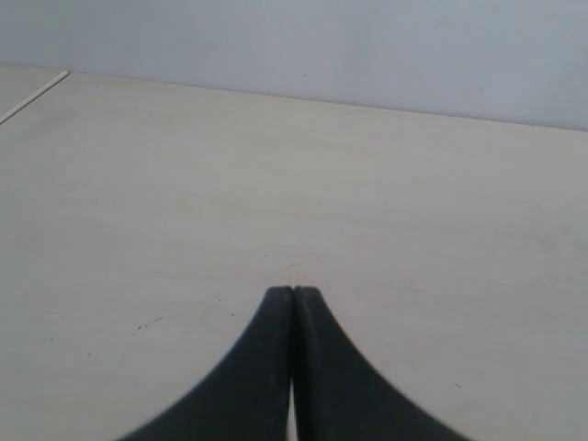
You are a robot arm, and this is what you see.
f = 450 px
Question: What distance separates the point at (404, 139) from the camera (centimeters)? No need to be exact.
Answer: 59

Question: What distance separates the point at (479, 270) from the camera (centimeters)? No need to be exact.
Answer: 40

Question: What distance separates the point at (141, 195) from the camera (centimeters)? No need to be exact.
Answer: 45

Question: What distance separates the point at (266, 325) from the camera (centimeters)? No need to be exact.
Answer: 9

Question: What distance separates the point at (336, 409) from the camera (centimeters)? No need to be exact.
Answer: 7

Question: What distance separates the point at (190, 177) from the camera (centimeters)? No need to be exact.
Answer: 48

